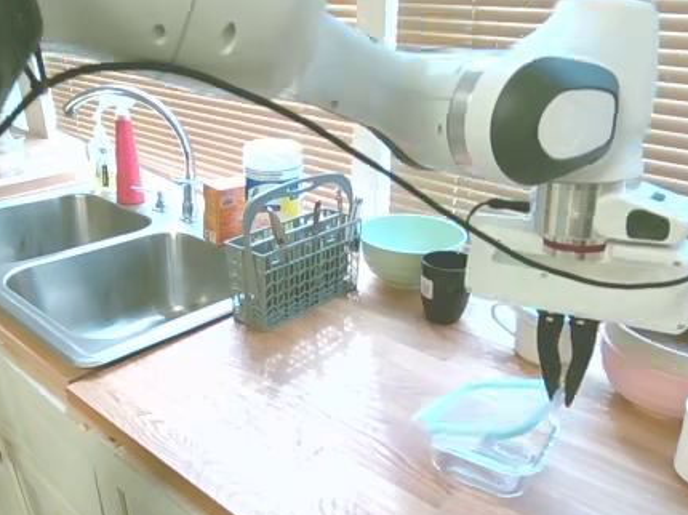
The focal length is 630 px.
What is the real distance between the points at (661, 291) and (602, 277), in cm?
4.6
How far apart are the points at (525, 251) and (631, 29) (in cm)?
18.9
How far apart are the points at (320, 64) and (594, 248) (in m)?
0.265
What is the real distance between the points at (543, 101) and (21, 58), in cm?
30.9
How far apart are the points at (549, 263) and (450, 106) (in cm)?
18.1
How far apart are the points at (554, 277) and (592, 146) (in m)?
0.143
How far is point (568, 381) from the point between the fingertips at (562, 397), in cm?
2.9
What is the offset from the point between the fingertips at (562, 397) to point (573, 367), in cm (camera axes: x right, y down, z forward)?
-0.2, -3.1, -3.2
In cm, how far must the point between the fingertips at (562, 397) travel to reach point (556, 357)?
4.9
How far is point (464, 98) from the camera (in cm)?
43.7
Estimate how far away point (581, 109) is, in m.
0.422
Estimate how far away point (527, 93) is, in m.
0.407
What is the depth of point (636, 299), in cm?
52.0
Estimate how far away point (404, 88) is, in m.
0.494
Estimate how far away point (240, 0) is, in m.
0.297
